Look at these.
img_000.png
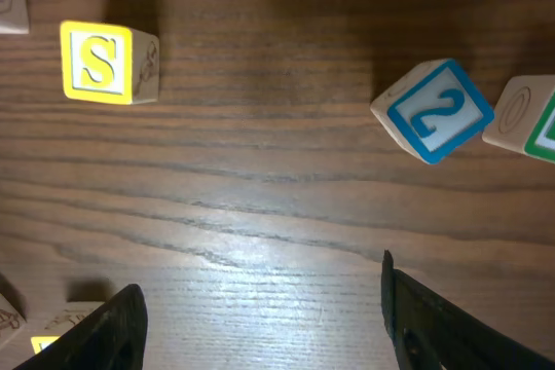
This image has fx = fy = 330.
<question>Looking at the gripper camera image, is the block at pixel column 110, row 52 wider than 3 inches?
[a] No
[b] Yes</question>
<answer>a</answer>
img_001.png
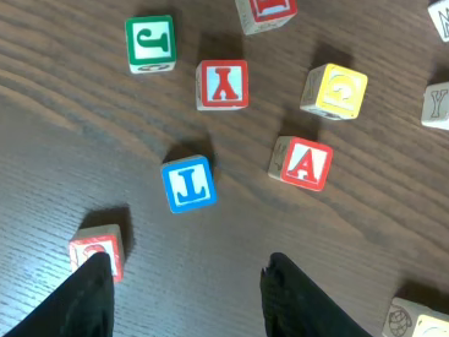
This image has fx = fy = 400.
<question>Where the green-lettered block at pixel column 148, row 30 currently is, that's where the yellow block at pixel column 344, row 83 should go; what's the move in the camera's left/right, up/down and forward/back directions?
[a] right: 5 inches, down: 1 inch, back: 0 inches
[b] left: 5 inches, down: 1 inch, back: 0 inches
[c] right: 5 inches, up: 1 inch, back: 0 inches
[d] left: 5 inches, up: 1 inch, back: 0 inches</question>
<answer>d</answer>
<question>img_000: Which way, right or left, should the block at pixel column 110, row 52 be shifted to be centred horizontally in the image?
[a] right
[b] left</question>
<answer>a</answer>
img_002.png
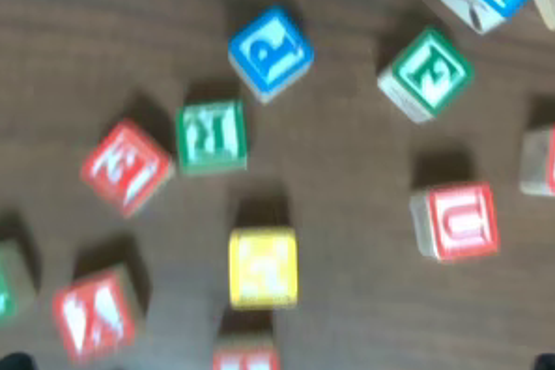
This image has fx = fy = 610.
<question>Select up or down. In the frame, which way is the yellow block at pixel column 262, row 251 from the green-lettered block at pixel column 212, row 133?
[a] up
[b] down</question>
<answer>b</answer>
